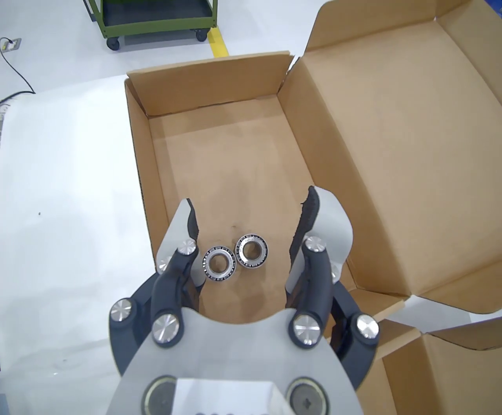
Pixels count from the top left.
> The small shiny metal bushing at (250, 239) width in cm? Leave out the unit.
3.7
